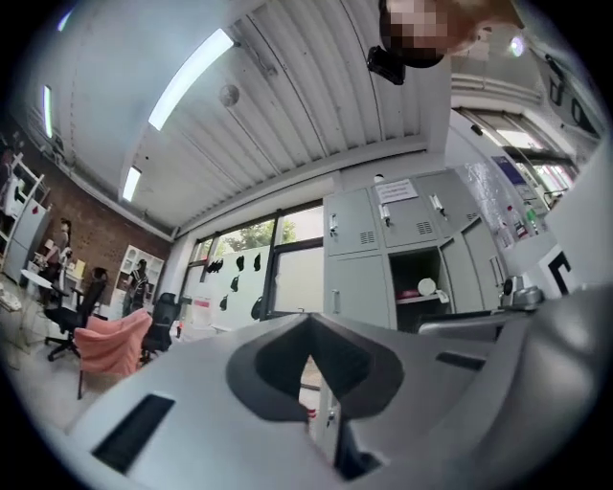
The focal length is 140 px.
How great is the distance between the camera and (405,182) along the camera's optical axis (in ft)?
2.395

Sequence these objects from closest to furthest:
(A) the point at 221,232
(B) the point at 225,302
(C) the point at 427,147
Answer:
1. (C) the point at 427,147
2. (B) the point at 225,302
3. (A) the point at 221,232

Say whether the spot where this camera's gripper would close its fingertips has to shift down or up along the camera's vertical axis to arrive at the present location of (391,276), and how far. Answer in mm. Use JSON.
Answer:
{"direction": "down", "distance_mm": 87}

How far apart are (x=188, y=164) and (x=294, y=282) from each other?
92.33 inches

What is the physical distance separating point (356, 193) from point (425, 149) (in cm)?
142.3

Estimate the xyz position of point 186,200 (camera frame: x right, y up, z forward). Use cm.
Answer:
(-242.5, 88.5, 237.4)

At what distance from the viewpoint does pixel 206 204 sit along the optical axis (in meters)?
2.530

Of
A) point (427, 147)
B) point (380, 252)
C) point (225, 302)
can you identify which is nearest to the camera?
point (380, 252)

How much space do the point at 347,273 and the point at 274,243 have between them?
141.6 cm

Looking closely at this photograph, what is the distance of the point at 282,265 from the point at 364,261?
1.289 meters

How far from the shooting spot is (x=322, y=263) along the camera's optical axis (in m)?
1.569

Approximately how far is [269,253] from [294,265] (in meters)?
0.398

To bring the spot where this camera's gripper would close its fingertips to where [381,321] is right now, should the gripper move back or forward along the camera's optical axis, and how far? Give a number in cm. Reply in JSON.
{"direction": "forward", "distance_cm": 40.3}

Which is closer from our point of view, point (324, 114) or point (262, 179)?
point (324, 114)

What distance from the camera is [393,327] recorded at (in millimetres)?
479

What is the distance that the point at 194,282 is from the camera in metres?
2.507

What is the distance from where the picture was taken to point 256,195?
209.7 centimetres

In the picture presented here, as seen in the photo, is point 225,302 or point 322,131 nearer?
point 322,131

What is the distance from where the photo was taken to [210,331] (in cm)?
123.8

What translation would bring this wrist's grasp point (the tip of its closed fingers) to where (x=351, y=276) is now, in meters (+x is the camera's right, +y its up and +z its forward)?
(0.206, -0.097, 0.544)

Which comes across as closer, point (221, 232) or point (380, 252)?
point (380, 252)

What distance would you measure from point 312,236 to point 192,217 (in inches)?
119.64

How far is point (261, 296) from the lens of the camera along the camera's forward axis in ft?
5.586

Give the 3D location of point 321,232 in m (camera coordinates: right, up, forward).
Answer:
(0.188, 0.152, 1.807)

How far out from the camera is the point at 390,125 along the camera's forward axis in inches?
49.22

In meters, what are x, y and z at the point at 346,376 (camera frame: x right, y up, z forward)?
(0.022, -0.074, 0.062)

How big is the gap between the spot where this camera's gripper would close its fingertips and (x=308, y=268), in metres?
1.522
